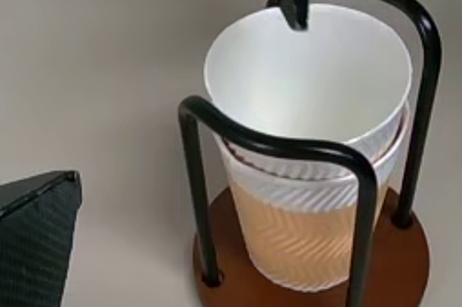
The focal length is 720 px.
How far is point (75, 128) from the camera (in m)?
0.378
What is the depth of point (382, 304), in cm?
28.9
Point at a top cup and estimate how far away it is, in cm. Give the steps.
Pixel: (333, 80)
Edges: (211, 46), (407, 96)
Size in pixels = √((407 − 211)² + (96 − 46)²) = 202 px
Actual size ≈ 7.1 cm
Distance from the camera = focal length × actual size / size in pixels = 720 × 7.1 / 202 = 25.3 cm
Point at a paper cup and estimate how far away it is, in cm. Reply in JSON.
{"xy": [297, 222], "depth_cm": 24.6}
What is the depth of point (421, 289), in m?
0.292
